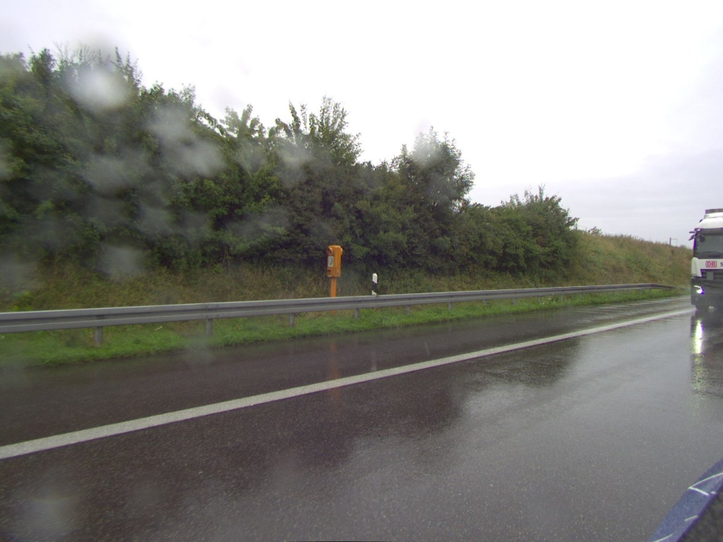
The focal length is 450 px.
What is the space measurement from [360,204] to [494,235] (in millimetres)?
8757

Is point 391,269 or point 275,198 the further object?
point 391,269

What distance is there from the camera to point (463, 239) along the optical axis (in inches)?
823

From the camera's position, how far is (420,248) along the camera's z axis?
18.9m

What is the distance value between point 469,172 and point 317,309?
1346 cm

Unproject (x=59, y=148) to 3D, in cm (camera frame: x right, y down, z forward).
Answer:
(-742, -289, 1070)

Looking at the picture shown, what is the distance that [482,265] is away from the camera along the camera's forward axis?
71.3 feet

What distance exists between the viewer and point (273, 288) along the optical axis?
46.5ft

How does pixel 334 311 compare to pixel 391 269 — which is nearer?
pixel 334 311

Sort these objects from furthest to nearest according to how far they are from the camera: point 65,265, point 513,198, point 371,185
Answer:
point 513,198
point 371,185
point 65,265

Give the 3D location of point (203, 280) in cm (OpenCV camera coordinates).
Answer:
(-459, 26, 1285)

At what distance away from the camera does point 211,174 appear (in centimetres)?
1381

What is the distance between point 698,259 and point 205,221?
1810 centimetres

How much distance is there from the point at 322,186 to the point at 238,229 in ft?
11.3

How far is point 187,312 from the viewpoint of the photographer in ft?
28.3

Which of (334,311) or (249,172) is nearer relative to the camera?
(334,311)

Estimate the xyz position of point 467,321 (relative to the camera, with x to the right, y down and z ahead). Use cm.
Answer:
(329, 152, 1415)

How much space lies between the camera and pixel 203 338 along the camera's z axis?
8413 mm

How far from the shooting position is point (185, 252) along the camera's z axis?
42.8 ft

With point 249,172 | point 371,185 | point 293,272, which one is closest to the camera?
point 249,172

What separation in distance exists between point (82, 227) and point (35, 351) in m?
4.63

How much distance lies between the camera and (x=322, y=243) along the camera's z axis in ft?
51.8

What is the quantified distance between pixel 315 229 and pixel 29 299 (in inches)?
325
